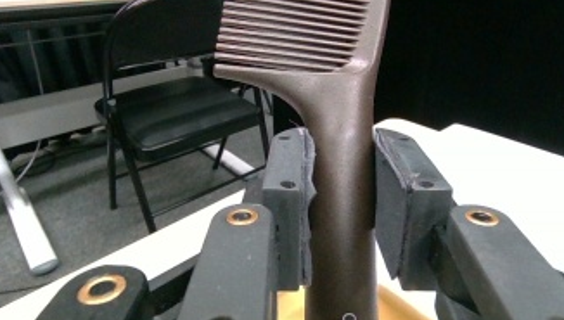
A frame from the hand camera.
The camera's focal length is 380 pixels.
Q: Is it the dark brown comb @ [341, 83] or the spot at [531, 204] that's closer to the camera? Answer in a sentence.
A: Measured from the camera, the closer of the dark brown comb @ [341, 83] and the spot at [531, 204] is the dark brown comb @ [341, 83].
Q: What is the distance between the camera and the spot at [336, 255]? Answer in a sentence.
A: From the viewpoint of this photo, the spot at [336, 255] is 0.096 meters away.
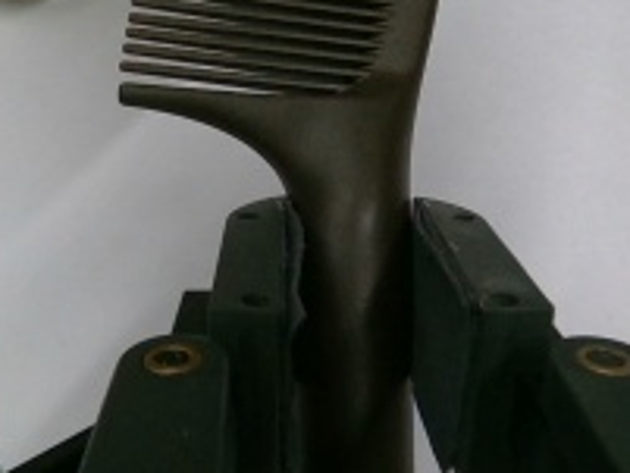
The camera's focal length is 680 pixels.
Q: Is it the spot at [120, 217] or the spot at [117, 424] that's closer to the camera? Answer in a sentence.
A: Measured from the camera, the closer of the spot at [120, 217] and the spot at [117, 424] is the spot at [117, 424].
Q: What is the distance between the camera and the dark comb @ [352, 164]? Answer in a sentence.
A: From the viewpoint of this photo, the dark comb @ [352, 164] is 0.095 meters away.
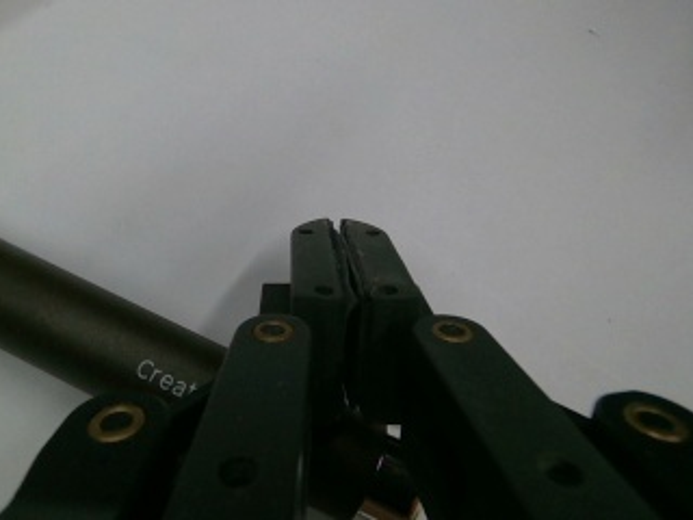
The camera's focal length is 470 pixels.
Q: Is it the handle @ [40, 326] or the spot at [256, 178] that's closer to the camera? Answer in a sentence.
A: Measured from the camera, the closer of the handle @ [40, 326] and the spot at [256, 178] is the handle @ [40, 326].
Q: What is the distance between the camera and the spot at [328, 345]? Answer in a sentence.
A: From the viewpoint of this photo, the spot at [328, 345] is 0.078 meters away.
